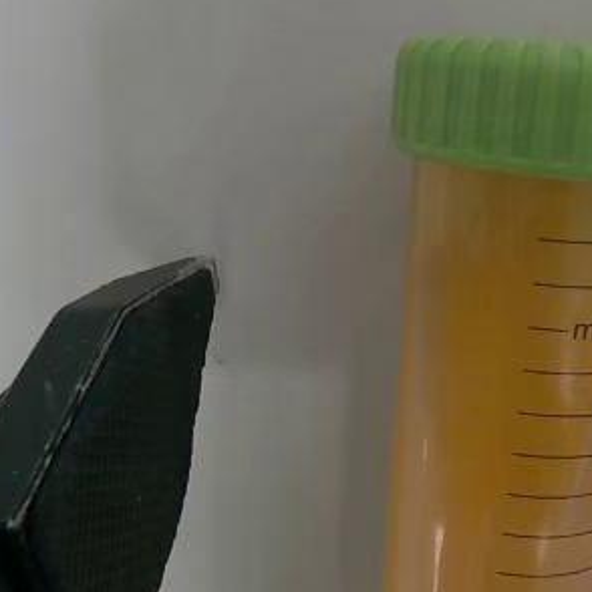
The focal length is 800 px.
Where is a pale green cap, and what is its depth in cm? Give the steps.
Position in the image: (526, 107)
Edges: (551, 175), (561, 42)
Apparent size = sqrt((561 - 551)^2 + (175 - 42)^2) = 133 px
Physical size ≈ 1.3 cm
Distance = focal length * physical size / apparent size = 800 * 1.3 / 133 = 7.8 cm
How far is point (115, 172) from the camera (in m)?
0.102
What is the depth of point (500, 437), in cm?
8.7
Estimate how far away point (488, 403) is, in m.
0.087
